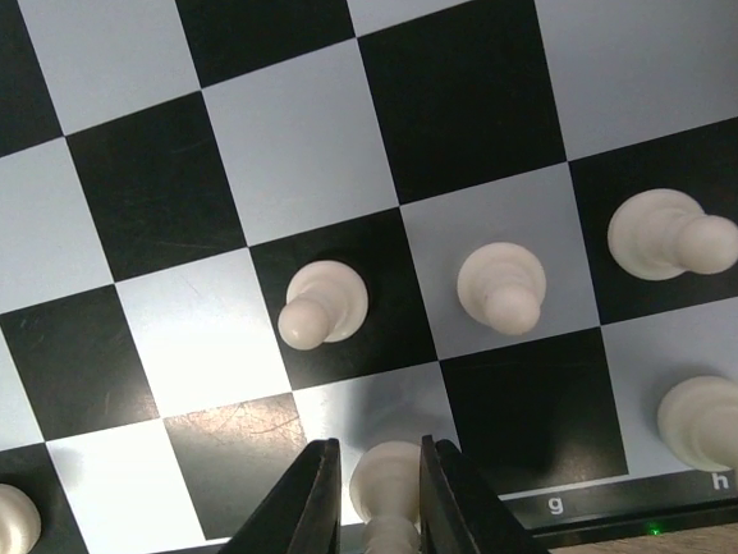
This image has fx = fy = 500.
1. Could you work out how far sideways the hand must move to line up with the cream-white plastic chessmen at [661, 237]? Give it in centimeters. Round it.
4 centimeters right
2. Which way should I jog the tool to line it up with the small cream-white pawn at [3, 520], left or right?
Left
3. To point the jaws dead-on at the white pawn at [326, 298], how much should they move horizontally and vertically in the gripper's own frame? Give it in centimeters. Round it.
1 centimeter left and 3 centimeters up
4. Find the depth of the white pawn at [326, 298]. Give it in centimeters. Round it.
9 centimeters
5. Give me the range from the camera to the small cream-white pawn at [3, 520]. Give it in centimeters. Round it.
11 centimeters
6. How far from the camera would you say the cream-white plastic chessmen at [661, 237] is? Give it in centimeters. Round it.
8 centimeters
